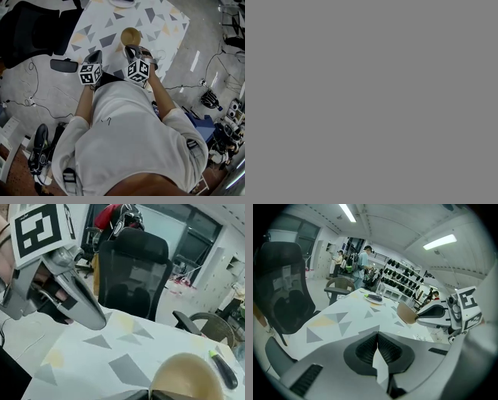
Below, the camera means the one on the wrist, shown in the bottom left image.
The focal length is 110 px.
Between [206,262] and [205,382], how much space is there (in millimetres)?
3906

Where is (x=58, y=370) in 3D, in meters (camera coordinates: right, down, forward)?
(-0.145, 0.135, 0.212)

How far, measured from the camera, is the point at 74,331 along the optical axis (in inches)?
12.57

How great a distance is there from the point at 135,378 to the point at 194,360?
0.541 ft

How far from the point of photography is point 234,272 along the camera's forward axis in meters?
2.350

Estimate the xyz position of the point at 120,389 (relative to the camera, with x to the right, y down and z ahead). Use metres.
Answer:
(-0.013, 0.177, 0.197)

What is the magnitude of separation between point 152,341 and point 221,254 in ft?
11.465

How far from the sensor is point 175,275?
3362mm

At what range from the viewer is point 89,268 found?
3.422 meters

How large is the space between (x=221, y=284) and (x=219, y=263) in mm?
596

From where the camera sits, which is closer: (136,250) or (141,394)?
(141,394)

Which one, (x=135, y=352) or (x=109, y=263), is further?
(x=109, y=263)

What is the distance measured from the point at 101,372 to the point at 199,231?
405.9 centimetres

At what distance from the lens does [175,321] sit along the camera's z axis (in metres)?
1.967

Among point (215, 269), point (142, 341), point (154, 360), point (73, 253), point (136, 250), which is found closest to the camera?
point (73, 253)

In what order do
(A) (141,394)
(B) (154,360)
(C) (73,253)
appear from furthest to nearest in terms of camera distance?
1. (B) (154,360)
2. (C) (73,253)
3. (A) (141,394)

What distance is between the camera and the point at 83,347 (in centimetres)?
28.0

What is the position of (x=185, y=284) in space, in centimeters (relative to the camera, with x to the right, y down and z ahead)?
(181.9, -61.0, 315.6)

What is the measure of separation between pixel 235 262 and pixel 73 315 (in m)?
3.968

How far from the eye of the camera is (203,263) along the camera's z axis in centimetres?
304.2

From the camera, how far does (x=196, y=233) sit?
284.2 cm

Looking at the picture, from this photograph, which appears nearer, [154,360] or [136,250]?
[154,360]

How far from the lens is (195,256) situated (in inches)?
121.54
